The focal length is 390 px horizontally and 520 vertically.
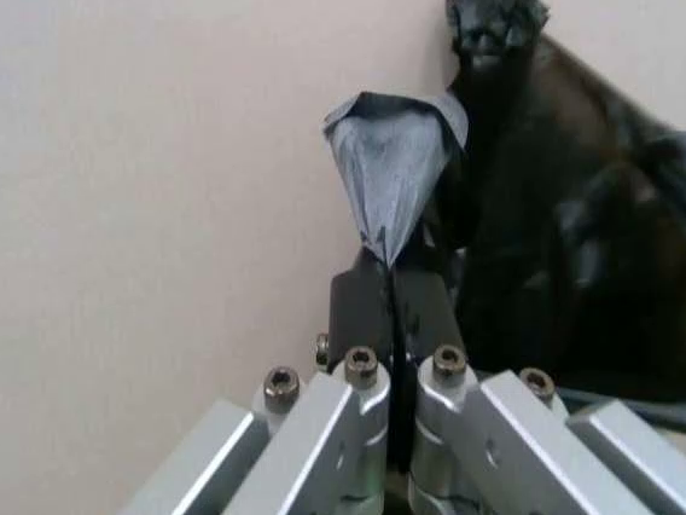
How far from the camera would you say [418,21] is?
1.136 ft

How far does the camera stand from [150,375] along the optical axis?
335mm

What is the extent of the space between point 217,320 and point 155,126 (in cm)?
13.0

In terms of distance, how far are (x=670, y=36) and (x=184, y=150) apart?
497mm

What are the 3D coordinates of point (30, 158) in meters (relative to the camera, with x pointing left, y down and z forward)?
(0.233, -0.055, 0.291)

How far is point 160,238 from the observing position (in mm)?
321

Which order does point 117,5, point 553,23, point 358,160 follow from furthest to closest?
point 553,23 → point 117,5 → point 358,160

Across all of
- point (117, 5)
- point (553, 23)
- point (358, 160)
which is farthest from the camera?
point (553, 23)

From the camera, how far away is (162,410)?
0.342m

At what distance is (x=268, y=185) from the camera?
0.337 meters

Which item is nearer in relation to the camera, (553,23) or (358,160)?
(358,160)

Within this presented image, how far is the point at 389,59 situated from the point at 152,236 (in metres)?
0.230

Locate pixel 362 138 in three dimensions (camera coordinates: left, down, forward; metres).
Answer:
(-0.007, -0.030, 0.132)

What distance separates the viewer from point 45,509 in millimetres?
330

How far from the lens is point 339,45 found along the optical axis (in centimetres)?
33.4

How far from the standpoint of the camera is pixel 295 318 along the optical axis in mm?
359

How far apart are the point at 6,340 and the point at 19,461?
0.078 m

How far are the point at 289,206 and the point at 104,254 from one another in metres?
0.151

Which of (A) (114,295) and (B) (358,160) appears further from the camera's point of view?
(A) (114,295)

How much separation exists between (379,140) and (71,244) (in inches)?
11.24

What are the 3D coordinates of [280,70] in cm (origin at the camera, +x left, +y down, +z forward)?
(5.1, -11.6, 32.5)

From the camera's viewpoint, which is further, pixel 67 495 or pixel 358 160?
pixel 67 495

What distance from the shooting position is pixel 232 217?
1.093 ft
